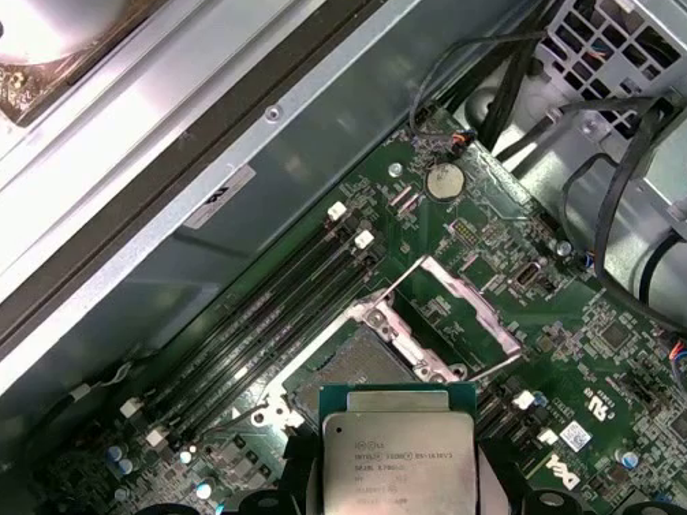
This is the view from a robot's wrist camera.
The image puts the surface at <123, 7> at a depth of 0.33 metres.
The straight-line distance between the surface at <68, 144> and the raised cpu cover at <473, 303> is 0.26 metres.
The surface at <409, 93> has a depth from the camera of 0.27 metres.
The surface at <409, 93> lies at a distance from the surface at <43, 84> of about 0.22 metres.
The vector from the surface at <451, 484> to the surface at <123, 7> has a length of 0.32 metres.
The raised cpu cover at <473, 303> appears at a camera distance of 0.29 metres.
